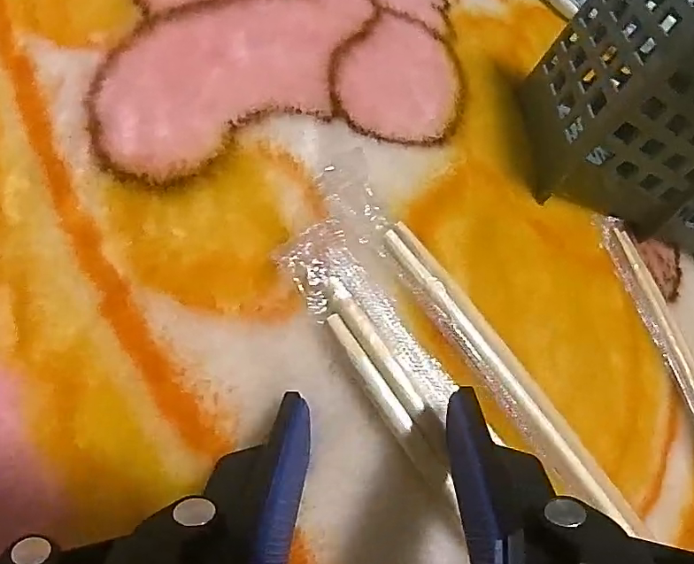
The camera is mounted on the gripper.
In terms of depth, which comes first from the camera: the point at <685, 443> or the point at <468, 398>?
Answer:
The point at <468, 398>
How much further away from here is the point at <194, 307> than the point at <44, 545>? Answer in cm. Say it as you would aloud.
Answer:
Six centimetres
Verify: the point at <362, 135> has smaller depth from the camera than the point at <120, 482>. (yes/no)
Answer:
No
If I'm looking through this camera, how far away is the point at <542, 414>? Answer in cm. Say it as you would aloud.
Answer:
Fifteen centimetres
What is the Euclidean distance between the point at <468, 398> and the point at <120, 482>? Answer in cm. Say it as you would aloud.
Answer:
Eight centimetres
